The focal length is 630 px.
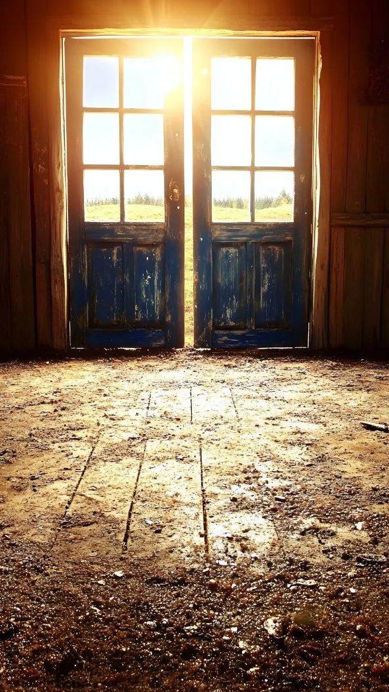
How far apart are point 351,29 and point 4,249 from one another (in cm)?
263

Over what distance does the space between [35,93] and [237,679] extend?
384cm

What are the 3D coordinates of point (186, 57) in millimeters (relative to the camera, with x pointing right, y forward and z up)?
(-58, 4812, 2190)

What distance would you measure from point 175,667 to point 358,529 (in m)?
0.69

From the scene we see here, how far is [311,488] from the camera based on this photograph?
1.87 metres

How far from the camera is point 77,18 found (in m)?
3.94

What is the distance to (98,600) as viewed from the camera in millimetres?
1282

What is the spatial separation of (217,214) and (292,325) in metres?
0.91

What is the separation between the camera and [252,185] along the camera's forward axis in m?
4.25

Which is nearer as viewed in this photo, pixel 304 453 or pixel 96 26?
pixel 304 453

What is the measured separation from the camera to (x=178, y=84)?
13.5 ft

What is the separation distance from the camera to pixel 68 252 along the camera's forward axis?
4223 millimetres

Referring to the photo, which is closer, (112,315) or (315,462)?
(315,462)

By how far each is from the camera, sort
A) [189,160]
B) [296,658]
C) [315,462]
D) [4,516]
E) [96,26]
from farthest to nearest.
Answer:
[189,160], [96,26], [315,462], [4,516], [296,658]

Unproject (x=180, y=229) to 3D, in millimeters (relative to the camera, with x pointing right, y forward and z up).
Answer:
(-92, 4244, 782)

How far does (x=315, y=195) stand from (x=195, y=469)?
2.74 m

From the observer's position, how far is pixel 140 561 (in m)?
1.43

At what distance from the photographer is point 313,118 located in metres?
4.21

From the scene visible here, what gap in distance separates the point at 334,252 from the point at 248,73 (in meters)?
1.30

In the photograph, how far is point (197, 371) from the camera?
12.1 feet

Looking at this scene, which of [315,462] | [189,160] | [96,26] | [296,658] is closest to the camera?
[296,658]

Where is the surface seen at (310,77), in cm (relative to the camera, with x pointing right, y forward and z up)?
(76, 416, 176)

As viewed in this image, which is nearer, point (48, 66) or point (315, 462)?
point (315, 462)
